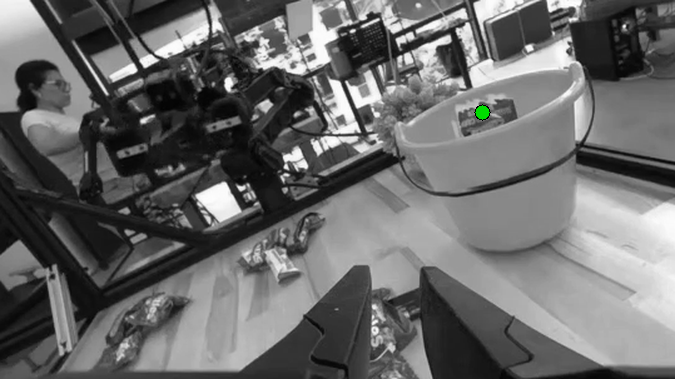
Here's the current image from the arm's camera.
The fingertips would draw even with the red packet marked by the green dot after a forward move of 14 in.
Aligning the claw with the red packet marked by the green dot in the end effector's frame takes 5 in right and 0 in up.
